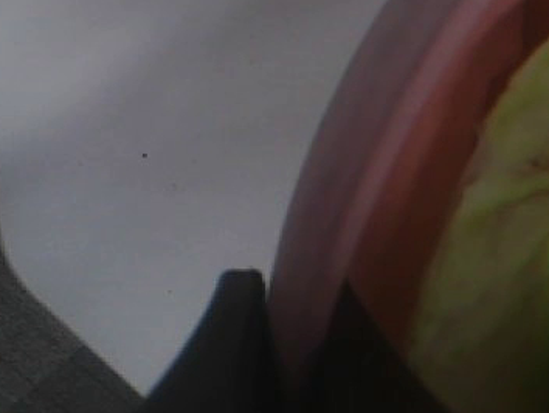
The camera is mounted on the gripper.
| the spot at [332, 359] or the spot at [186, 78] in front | the spot at [332, 359] |
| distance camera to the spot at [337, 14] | 23.8 centimeters |
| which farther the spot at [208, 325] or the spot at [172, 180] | the spot at [172, 180] |
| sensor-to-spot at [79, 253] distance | 24.3 centimeters |
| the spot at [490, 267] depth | 11.2 centimeters |
